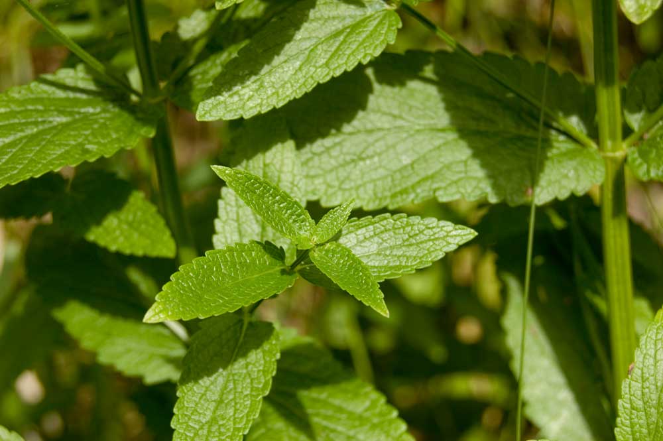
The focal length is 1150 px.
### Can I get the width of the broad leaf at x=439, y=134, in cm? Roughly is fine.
4 centimeters

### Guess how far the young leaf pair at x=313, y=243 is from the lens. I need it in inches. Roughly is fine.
10 inches

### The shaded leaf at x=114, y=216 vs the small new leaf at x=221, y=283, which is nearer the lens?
the small new leaf

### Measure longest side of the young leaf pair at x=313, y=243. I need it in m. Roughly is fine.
0.07 meters

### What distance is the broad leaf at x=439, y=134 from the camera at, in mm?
285 millimeters

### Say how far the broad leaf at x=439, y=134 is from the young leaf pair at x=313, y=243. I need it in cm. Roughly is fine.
6 centimeters

